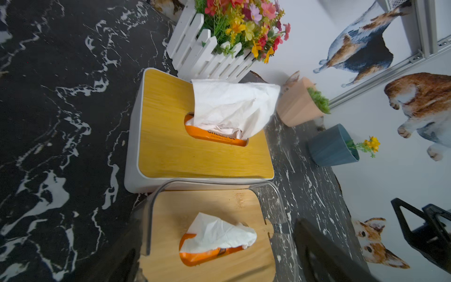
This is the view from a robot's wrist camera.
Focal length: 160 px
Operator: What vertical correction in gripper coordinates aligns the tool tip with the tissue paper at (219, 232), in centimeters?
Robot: Down by 6 cm
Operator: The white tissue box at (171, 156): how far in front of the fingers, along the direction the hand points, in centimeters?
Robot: 8 cm
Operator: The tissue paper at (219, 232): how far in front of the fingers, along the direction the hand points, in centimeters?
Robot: 4 cm
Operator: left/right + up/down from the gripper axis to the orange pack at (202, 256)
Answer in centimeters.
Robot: Left by 2 cm, then down by 8 cm
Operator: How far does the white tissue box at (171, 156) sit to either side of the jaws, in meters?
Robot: Left by 0.05 m
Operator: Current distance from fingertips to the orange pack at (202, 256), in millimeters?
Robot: 84 mm
